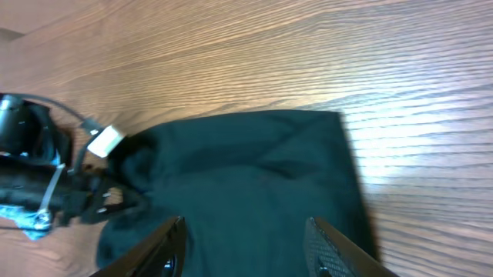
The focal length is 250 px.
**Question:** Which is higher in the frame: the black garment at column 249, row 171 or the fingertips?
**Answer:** The black garment at column 249, row 171

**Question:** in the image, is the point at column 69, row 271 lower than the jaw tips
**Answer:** Yes

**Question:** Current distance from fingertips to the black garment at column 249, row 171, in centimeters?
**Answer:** Approx. 21.8 centimeters

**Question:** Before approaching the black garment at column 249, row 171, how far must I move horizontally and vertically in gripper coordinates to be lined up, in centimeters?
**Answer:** 0.5 centimeters to the right and 9.8 centimeters down

